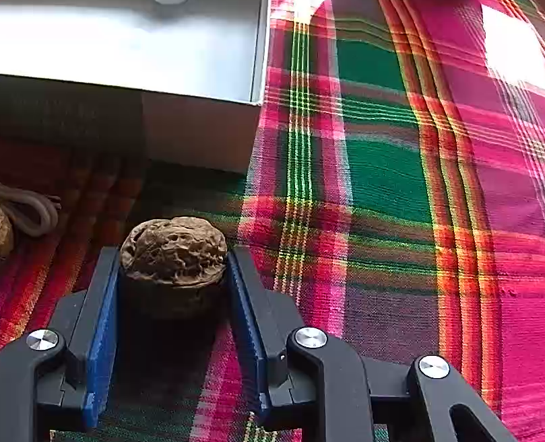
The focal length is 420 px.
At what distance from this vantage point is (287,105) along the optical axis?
17.5 centimetres

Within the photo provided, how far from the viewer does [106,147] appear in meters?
0.141

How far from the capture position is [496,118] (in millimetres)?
201

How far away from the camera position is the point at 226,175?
0.149m

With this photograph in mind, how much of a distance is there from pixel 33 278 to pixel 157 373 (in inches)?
2.00

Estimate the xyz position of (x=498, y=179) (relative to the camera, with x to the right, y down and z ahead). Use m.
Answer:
(0.110, -0.015, 0.177)

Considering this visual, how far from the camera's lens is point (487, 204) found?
16.8 cm

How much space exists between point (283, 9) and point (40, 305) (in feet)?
0.647

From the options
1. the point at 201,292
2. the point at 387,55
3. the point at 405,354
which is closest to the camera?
the point at 201,292

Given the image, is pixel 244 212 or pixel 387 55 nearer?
pixel 244 212

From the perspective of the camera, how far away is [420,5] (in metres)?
0.256

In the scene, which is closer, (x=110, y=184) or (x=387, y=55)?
(x=110, y=184)

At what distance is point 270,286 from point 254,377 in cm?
5.1

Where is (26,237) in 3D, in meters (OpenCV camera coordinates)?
(-0.082, 0.008, 0.122)

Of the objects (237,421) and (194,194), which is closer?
(237,421)

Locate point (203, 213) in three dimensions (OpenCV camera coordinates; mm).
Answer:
(-24, -2, 140)

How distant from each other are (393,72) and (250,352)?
17.2 centimetres

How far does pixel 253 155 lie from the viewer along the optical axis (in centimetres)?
15.7

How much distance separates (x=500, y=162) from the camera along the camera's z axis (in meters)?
0.183

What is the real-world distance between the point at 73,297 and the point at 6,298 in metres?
0.041

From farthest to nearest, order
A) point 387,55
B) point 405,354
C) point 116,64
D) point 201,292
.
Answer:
1. point 387,55
2. point 116,64
3. point 405,354
4. point 201,292

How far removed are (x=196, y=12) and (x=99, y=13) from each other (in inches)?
2.11

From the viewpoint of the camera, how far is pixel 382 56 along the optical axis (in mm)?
209
